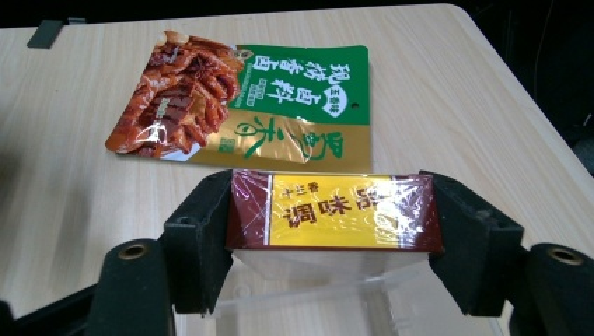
Which would the camera see as farther away: the spot at 56,143 or the box at 336,212?
the spot at 56,143
Could you estimate how far the pouch at 241,105 is from the camera in centimetres?
roughly 28.6 cm
How much more depth does the spot at 575,231 have than the spot at 261,228 in centimetres?
roughly 18.1 cm
Depth of the spot at 265,224 from the viewer in centimetres?
roughly 8.0 cm
Nearer to camera: the spot at 506,73, or the spot at 327,196?
the spot at 327,196
If you stretched a string from the box at 336,212 straight to the pouch at 241,105, how long would it be in centimetres?
roughly 22.5 cm
Tell me the distance from the camera to the spot at 121,112. Measure in centimetres.
roughly 28.7 cm
